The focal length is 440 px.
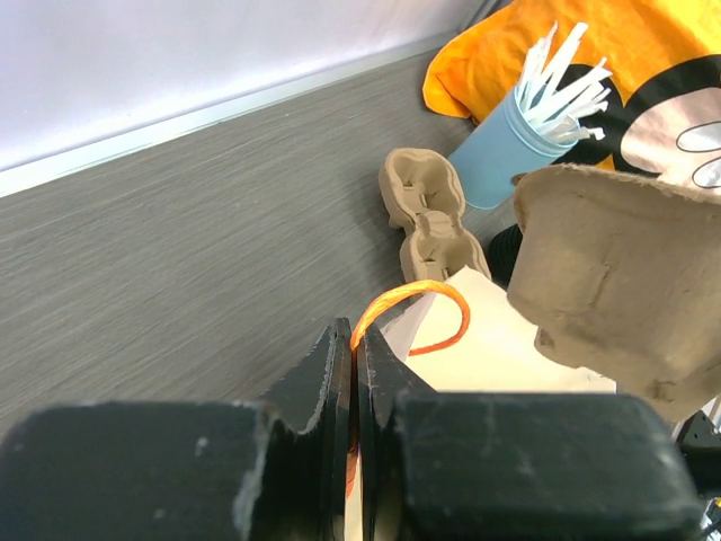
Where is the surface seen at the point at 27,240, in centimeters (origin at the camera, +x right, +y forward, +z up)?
(-31.5, 41.2, 3.0)

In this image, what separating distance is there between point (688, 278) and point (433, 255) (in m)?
0.425

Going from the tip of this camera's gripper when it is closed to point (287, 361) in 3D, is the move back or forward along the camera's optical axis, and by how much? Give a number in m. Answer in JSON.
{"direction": "forward", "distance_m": 0.315}

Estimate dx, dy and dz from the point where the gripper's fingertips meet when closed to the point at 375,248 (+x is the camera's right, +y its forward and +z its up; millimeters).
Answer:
(21, 412, 49)

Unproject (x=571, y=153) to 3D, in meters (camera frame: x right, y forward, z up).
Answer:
(0.306, 0.639, 0.173)

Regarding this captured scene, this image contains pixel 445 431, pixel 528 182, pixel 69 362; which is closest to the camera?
pixel 445 431

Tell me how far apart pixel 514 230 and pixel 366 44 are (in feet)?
1.223

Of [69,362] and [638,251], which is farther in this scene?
[69,362]

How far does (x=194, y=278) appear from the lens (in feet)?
1.505

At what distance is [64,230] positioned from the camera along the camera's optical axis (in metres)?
0.428

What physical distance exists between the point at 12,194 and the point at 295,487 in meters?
0.504

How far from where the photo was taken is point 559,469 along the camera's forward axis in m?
0.031

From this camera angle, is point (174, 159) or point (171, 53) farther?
point (174, 159)

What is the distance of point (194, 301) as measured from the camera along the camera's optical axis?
45.0 centimetres

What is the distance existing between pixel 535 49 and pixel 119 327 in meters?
0.541

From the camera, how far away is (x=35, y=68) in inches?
14.84

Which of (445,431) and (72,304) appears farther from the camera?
(72,304)

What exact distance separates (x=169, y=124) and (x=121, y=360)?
0.282 meters

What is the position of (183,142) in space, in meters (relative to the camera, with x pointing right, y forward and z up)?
(-0.208, 0.514, 0.152)

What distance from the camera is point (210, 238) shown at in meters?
0.482

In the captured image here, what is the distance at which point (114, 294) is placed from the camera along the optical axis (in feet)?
1.389

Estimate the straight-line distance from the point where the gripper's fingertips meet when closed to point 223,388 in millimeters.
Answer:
324

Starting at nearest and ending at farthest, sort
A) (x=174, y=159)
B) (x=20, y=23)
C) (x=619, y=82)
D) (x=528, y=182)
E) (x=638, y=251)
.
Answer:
(x=638, y=251), (x=528, y=182), (x=20, y=23), (x=174, y=159), (x=619, y=82)

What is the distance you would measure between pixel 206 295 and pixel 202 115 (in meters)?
0.237

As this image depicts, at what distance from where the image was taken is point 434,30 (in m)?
0.795

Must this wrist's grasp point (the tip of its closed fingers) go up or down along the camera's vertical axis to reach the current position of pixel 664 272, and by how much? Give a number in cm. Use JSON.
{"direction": "up", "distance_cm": 1.8}

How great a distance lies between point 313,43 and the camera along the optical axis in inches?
23.69
